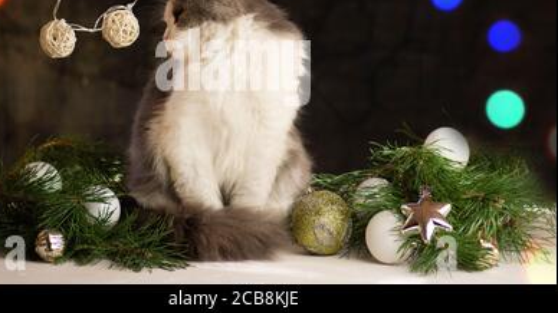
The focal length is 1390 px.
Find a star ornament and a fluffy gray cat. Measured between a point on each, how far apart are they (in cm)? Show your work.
Star ornament: pixel (426, 217), depth ~ 167.9 cm
Fluffy gray cat: pixel (220, 128), depth ~ 177.2 cm
Gap in the image plane ~ 27.0 cm
Depth gap = 177.2 - 167.9 = 9.3 cm
Total distance = sqrt(gap in the image plane**2 + depth gap**2) = sqrt(27.0**2 + 9.3**2) = 28.6 cm
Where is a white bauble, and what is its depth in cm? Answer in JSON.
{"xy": [386, 237], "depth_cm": 169.6}
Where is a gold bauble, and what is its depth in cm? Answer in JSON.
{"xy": [321, 223], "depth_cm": 174.1}
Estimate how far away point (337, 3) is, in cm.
229.9
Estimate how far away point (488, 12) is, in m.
2.280
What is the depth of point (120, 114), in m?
2.342
